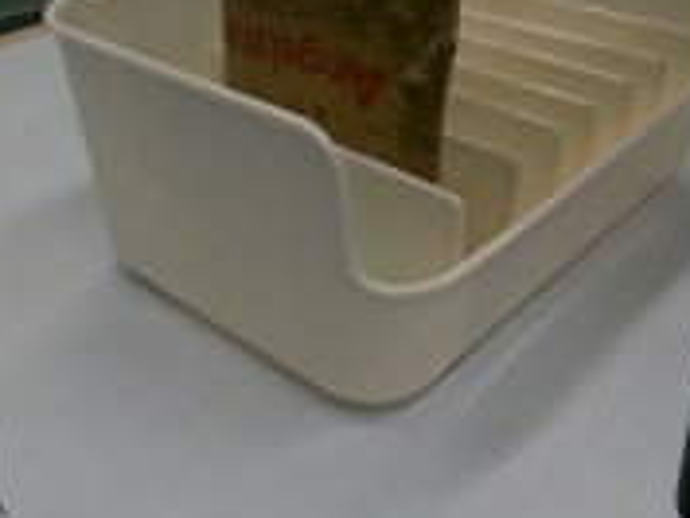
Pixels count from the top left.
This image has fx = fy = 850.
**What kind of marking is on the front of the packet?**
Red upside-down lettering

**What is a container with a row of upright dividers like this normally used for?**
It is used for keeping flat items upright, separated and organised.

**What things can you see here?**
A cream-coloured rack with dividers holds a brownish-gold packet, and it stands on a pale surface.

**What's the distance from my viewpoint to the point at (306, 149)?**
Close to 19.9cm.

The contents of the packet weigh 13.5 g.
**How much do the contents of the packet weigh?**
13.5 g

